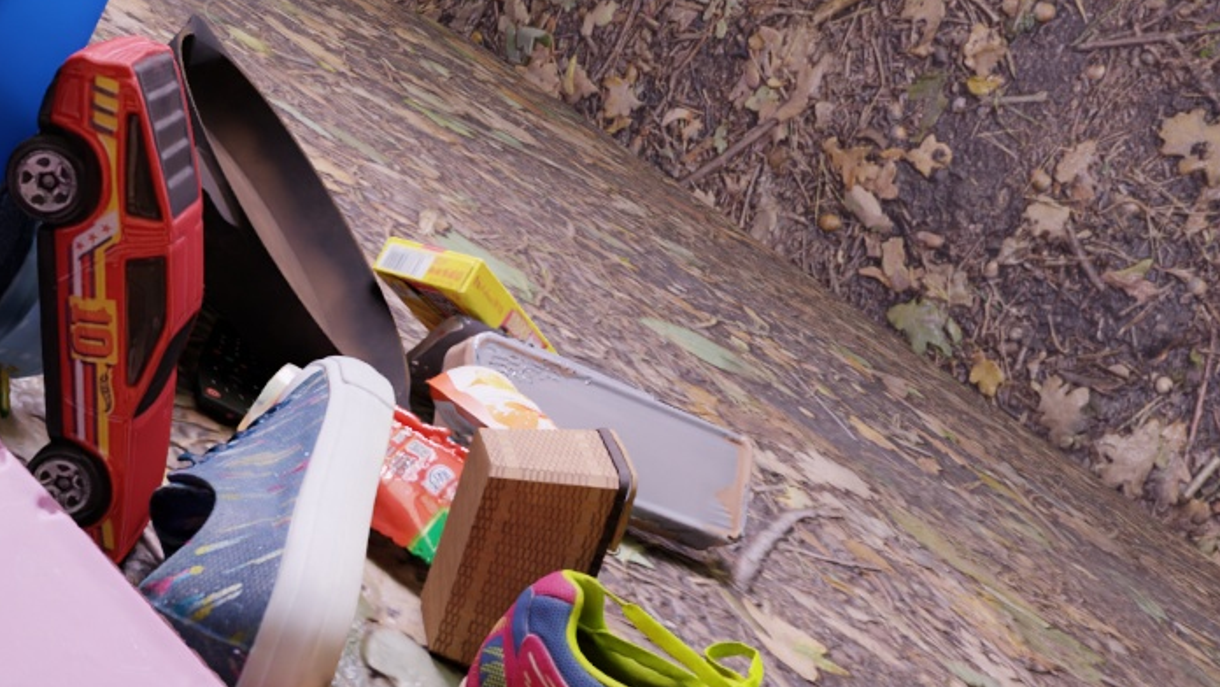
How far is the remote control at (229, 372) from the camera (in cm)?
83.8
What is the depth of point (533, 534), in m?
0.658
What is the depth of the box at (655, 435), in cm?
96.7
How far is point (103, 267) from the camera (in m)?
0.553
